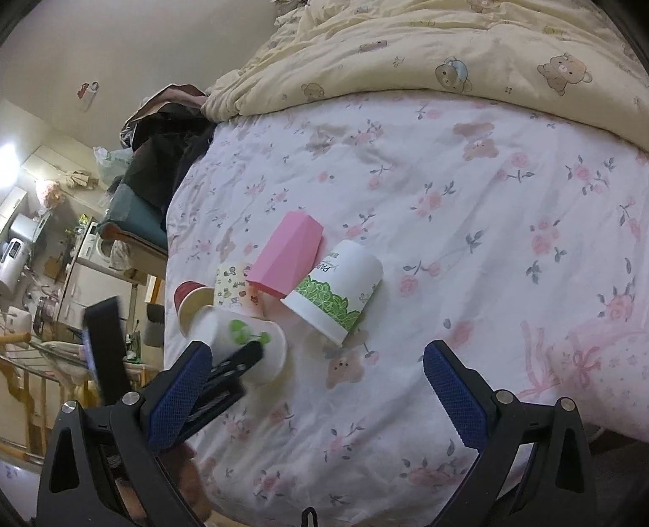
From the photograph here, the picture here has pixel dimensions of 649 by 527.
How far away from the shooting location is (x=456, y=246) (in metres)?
0.215

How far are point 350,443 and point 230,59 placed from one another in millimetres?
1719

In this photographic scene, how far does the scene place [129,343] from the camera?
1.867m

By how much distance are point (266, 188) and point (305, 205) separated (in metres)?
0.124

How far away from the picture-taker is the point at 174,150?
0.900m

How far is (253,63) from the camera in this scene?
0.940 meters

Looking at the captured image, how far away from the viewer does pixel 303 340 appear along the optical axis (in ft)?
0.922

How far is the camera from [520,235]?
175 millimetres

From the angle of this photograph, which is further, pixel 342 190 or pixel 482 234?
pixel 342 190

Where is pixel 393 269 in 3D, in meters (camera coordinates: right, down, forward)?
(0.069, 0.005, 0.252)

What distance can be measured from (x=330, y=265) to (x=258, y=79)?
2.078 feet

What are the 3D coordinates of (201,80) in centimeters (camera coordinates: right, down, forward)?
(-71.1, -108.8, 111.5)

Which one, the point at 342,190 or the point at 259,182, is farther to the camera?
the point at 259,182

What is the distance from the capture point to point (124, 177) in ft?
2.043

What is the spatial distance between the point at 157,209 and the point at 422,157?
28.93 inches

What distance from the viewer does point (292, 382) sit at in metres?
0.263

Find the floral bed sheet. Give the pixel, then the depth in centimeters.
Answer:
[454, 200], 23.1 centimeters

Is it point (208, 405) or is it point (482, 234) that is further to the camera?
point (482, 234)

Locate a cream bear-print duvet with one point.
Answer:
(454,44)
